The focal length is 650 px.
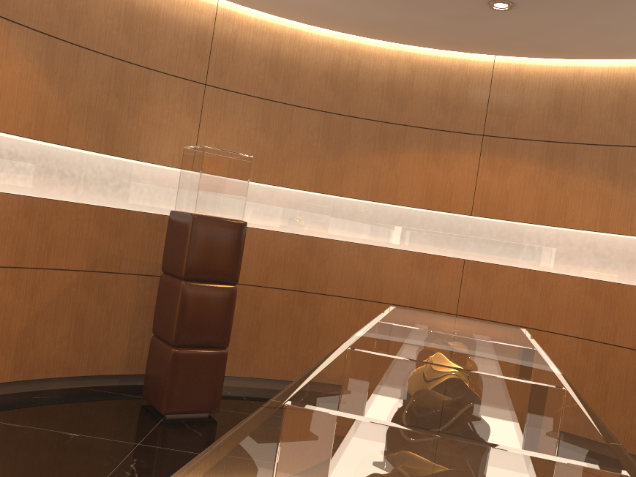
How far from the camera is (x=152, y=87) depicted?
207 inches

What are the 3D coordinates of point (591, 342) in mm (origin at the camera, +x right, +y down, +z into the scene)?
(2313, 881, 5461)

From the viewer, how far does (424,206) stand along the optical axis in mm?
6003

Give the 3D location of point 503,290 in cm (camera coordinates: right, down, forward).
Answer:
(167, 46, 582)

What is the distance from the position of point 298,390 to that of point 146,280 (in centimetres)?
443

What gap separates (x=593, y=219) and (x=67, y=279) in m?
4.32

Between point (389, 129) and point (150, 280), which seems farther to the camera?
point (389, 129)

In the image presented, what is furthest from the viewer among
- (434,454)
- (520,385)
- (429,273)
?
(429,273)

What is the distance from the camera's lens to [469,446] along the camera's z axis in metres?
1.00

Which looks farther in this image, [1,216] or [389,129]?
[389,129]

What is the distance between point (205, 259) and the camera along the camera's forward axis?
15.5 feet

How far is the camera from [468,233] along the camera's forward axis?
5.94 m

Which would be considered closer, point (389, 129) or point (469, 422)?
point (469, 422)

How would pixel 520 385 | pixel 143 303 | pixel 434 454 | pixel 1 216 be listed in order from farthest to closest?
1. pixel 143 303
2. pixel 1 216
3. pixel 520 385
4. pixel 434 454

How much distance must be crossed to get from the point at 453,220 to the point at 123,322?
9.93 ft

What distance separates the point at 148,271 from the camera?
5405 millimetres

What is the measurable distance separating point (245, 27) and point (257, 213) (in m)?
1.64

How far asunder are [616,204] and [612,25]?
1.51 m

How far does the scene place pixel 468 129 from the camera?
5.95 meters

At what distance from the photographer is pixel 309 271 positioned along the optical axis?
5.98 m

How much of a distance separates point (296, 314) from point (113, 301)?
162 cm

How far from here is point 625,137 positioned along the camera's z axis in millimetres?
5426

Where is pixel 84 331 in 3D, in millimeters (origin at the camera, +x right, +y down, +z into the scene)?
(-1824, 729, 5113)
